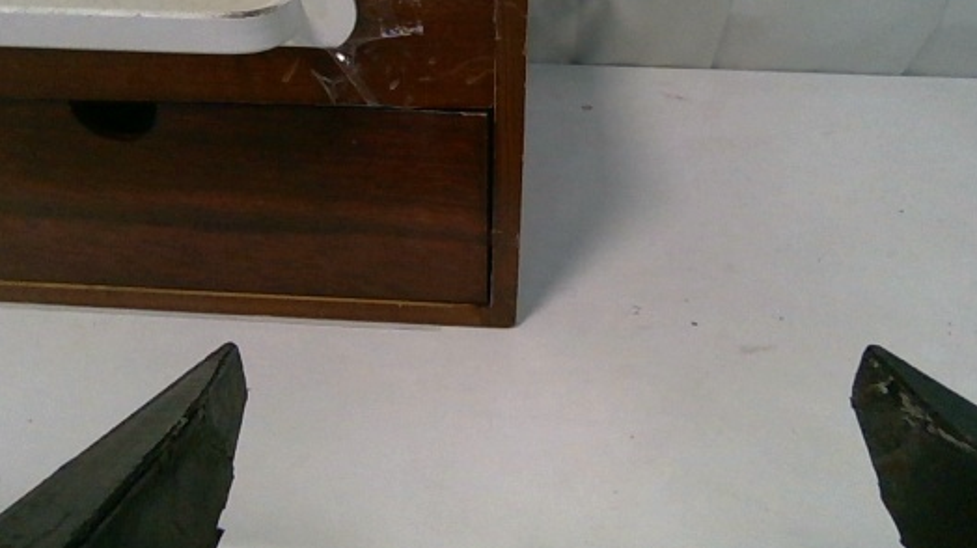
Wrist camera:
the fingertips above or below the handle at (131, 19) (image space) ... below
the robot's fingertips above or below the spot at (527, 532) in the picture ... above
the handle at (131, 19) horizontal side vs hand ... left
